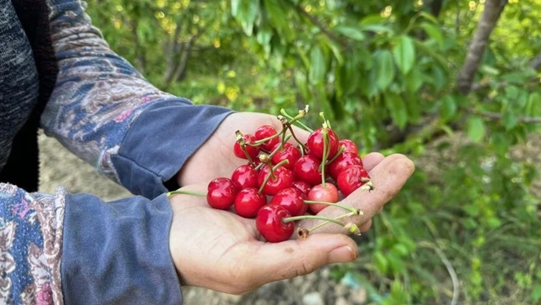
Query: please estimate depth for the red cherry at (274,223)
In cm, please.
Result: 41.2 cm.
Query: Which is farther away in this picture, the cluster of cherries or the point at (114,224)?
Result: The cluster of cherries.
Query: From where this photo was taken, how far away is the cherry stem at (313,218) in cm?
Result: 41.1 cm.
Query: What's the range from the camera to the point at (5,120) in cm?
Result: 45.6 cm.
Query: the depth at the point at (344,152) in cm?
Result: 47.8 cm.
